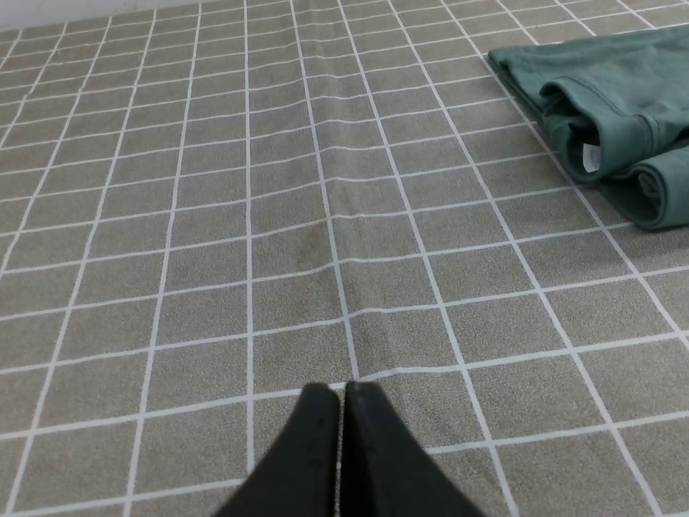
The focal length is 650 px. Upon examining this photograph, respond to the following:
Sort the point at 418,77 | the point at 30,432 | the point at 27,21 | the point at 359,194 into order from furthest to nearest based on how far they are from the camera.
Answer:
the point at 27,21 > the point at 418,77 > the point at 359,194 > the point at 30,432

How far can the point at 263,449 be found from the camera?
0.257 meters

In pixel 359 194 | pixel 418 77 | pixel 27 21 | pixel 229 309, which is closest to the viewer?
pixel 229 309

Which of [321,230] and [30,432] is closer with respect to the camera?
[30,432]

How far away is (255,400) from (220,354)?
0.111 feet

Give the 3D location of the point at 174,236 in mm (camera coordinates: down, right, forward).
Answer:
(-13, -98, 372)

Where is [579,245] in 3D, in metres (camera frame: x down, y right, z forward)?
(-0.006, 0.120, 0.335)

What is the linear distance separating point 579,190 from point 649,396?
0.477 ft

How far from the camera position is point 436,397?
0.880 feet

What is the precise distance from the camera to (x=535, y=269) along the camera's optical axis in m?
0.324

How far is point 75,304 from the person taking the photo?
334 millimetres

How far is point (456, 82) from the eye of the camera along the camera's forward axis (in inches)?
19.32

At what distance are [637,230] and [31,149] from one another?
404 mm

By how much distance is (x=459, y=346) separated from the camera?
0.948 ft

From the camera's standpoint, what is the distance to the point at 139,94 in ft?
1.723

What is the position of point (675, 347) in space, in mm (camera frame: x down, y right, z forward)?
(38, 140, 279)

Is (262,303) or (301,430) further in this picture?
(262,303)

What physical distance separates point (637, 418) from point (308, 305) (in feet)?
0.496

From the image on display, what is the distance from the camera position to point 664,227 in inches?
13.40

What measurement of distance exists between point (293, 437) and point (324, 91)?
43.1cm

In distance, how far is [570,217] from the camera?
1.160 feet

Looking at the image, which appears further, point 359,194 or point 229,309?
point 359,194

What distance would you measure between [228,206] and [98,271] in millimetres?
84
